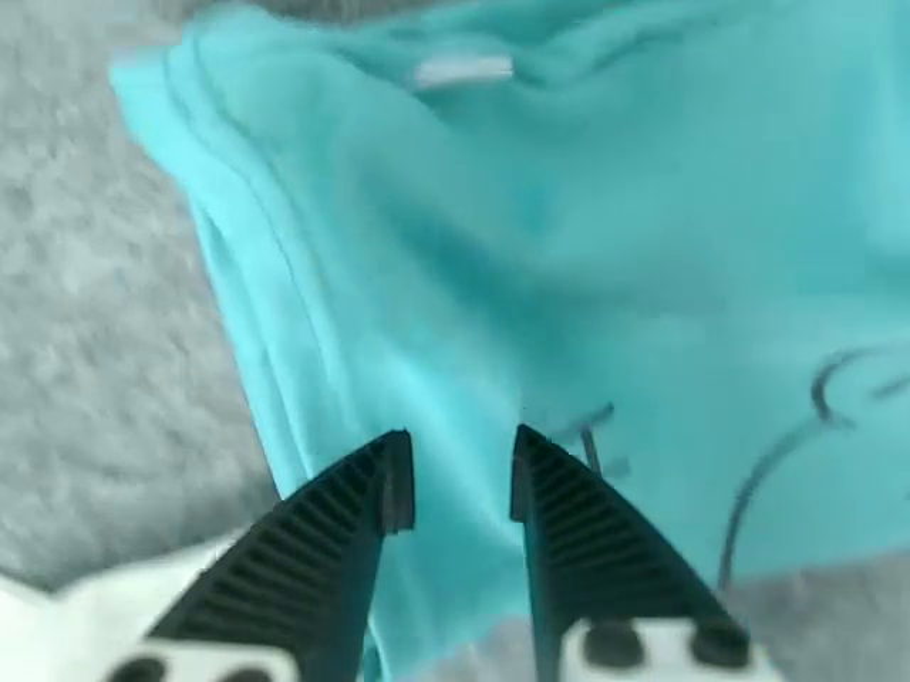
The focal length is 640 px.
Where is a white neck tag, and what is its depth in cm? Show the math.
Pixel: (464, 70)
Edges: (413, 76), (512, 62)
Size in the image = sqrt((512 - 413)^2 + (76 - 62)^2) = 100 px
Physical size ≈ 1.9 cm
Distance = focal length * physical size / size in the image = 640 * 1.9 / 100 = 12.2 cm
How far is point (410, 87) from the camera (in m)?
0.12
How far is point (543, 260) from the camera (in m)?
0.14
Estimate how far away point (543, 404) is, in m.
0.14
